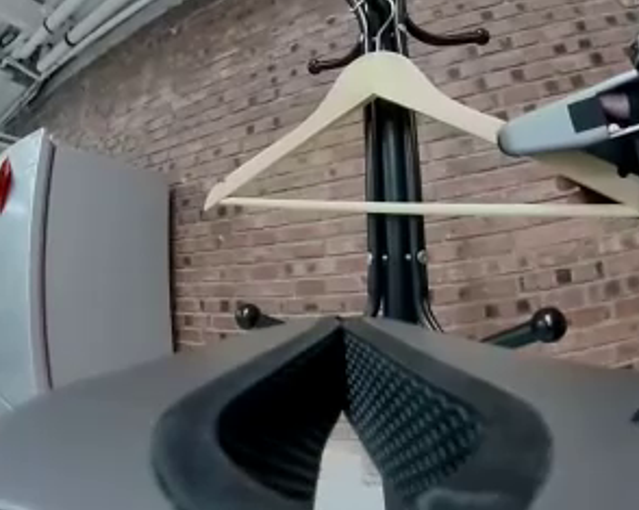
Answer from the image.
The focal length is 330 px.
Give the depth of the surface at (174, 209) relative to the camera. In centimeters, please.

130 cm

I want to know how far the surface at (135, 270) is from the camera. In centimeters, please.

110 cm

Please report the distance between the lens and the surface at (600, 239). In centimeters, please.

70 cm

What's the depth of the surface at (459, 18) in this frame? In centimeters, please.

81 cm

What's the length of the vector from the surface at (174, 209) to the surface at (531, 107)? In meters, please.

1.34 m

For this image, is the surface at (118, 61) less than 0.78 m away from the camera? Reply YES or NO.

NO

